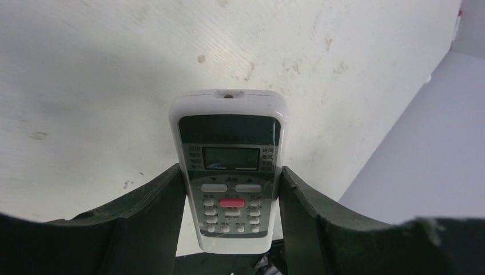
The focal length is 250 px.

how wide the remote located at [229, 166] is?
5.1 centimetres.

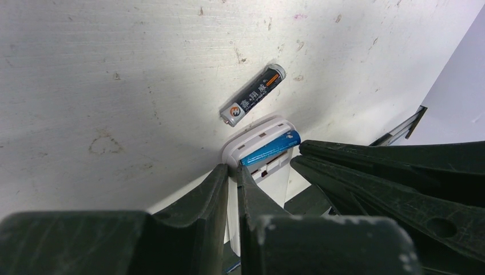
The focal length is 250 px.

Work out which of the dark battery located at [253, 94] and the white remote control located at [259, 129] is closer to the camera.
The dark battery.

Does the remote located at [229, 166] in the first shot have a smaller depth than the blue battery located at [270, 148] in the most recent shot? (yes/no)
Yes.

